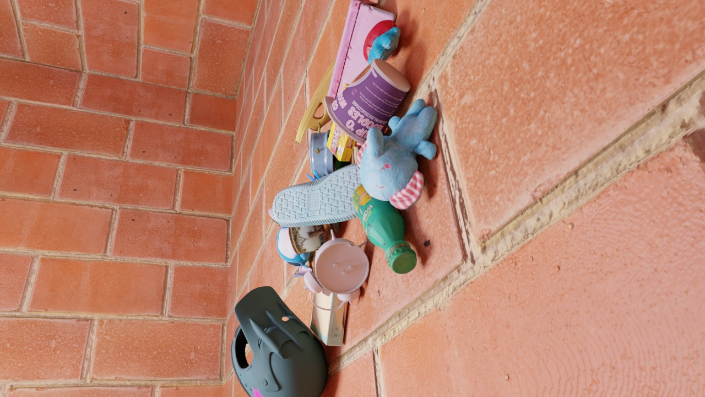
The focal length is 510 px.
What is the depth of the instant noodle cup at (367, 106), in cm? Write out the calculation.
Edges: (336, 125), (404, 76)
True size across the view ≈ 15.2 cm
Size in the image = sqrt((404 - 336)^2 + (125 - 76)^2) = 84 px
Distance = focal length * true size / size in the image = 510 * 15.2 / 84 = 92.3 cm
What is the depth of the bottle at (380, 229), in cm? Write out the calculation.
Edges: (361, 185), (405, 273)
True size across the view ≈ 16.8 cm
Size in the image = sqrt((405 - 361)^2 + (273 - 185)^2) = 98 px
Distance = focal length * true size / size in the image = 510 * 16.8 / 98 = 87.4 cm
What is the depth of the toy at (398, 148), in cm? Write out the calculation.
Edges: (420, 98), (382, 201)
True size across the view ≈ 17.9 cm
Size in the image = sqrt((420 - 382)^2 + (201 - 98)^2) = 110 px
Distance = focal length * true size / size in the image = 510 * 17.9 / 110 = 83.0 cm
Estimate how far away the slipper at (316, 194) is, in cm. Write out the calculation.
Edges: (270, 217), (361, 183)
True size across the view ≈ 20.1 cm
Size in the image = sqrt((361 - 270)^2 + (217 - 183)^2) = 97 px
Distance = focal length * true size / size in the image = 510 * 20.1 / 97 = 105.7 cm
